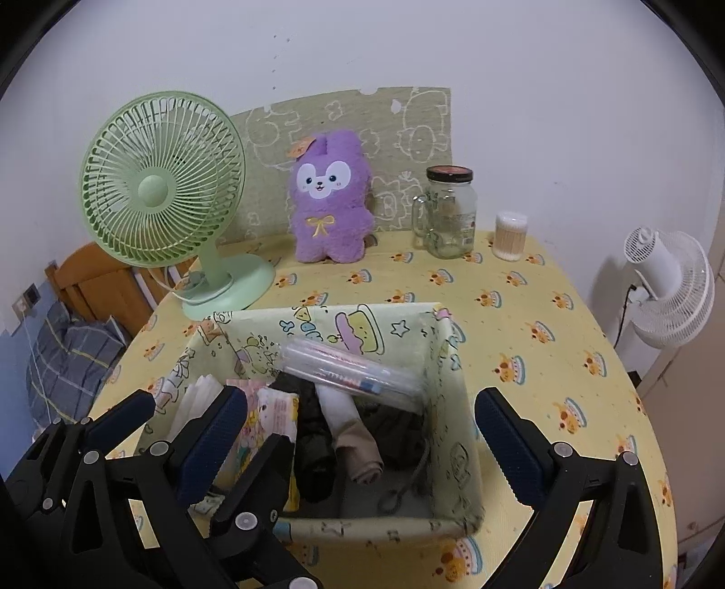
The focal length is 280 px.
Input: The spot at pixel (x=395, y=196) closer than 320 millimetres to the lens?
Output: Nope.
Input: What's the z-distance of the spot at pixel (x=477, y=92) from the camera?
Output: Approx. 340 millimetres.
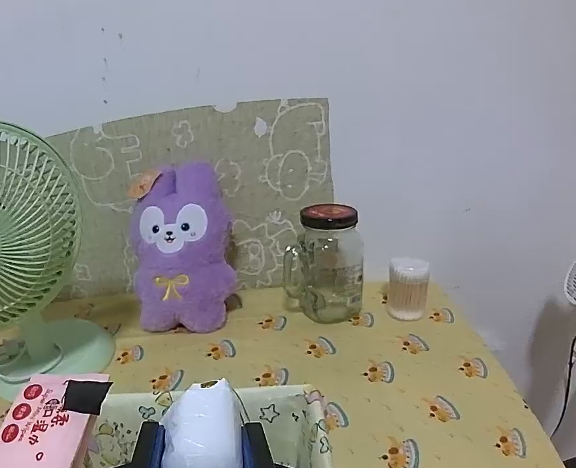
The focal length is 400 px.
Input: The spot at pixel (x=497, y=200) closer than 1000 millimetres to the lens?
Output: Yep.
Input: What's the z-distance of the spot at pixel (x=31, y=34) from the camera?
Output: Approx. 456 millimetres.
